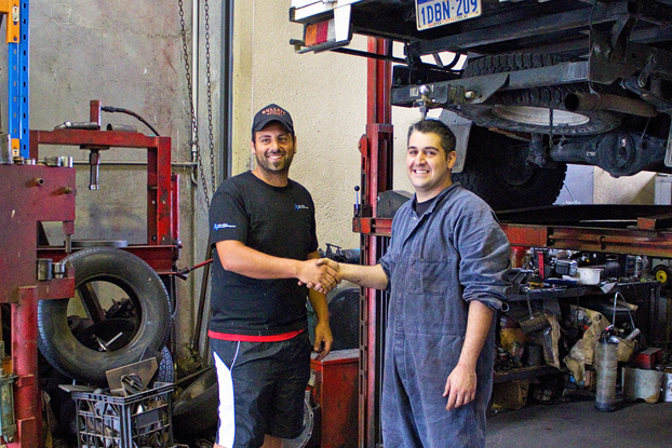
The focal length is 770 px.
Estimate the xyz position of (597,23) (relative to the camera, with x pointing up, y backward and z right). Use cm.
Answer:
(87, -333, 114)

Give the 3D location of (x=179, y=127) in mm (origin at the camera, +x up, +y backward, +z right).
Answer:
(780, -6379, -1266)

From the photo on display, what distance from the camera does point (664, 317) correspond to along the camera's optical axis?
771 cm

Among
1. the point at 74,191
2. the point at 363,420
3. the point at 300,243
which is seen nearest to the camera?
the point at 300,243

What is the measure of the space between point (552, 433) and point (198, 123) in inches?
146

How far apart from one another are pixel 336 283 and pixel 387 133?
1.87 meters

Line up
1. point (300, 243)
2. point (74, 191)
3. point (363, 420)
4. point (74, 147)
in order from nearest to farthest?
point (300, 243) → point (74, 191) → point (363, 420) → point (74, 147)

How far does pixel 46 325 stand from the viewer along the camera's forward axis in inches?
163

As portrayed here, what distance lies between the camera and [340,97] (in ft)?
22.6

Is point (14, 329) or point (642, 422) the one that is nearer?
point (14, 329)

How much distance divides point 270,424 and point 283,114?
4.27 feet

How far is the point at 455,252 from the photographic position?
281 cm

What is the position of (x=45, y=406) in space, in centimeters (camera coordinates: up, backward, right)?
(-100, -428, -159)

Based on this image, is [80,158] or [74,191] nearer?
[74,191]

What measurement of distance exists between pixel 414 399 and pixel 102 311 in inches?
113

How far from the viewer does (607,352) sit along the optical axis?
6141mm

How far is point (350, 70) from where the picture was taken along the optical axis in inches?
272

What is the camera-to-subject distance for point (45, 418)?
425 cm

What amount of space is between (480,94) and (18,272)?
2383 mm

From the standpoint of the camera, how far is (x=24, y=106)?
4.27 metres

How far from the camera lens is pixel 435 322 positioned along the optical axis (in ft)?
9.19

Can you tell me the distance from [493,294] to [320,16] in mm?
1888
